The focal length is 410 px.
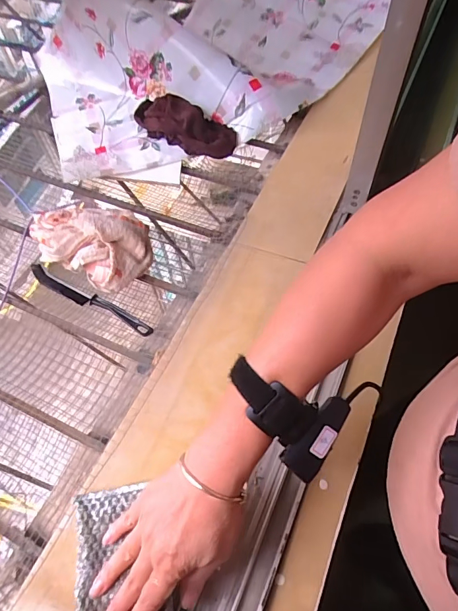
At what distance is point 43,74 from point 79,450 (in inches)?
28.34

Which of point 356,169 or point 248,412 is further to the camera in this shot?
point 356,169

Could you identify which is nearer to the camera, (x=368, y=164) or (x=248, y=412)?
(x=248, y=412)

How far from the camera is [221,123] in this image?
71.1cm

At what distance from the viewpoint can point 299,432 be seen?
33.3 centimetres

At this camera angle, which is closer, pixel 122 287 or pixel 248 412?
pixel 248 412

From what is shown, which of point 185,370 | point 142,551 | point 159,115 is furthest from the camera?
point 159,115

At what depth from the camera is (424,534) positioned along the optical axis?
32.7 centimetres

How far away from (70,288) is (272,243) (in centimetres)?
28.5

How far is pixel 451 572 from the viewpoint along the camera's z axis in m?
0.31

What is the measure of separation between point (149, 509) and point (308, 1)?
987mm

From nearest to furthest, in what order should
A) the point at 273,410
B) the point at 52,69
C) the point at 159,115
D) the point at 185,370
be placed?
1. the point at 273,410
2. the point at 185,370
3. the point at 159,115
4. the point at 52,69

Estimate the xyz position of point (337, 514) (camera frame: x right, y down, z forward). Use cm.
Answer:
(10.3, 19.8, 39.2)

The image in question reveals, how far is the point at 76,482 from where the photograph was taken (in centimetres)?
43.9

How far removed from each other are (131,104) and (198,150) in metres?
0.18

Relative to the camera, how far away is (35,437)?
47.0 cm

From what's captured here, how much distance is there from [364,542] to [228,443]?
2.603ft

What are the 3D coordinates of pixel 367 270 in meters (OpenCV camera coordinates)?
(0.091, -0.023, 0.271)

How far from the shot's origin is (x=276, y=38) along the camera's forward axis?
0.88 m

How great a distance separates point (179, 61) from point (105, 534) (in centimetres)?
68.0

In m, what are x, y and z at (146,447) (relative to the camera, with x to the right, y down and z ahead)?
(-0.087, 0.150, 0.439)

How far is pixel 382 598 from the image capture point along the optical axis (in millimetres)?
848

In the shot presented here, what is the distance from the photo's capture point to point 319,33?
867 mm
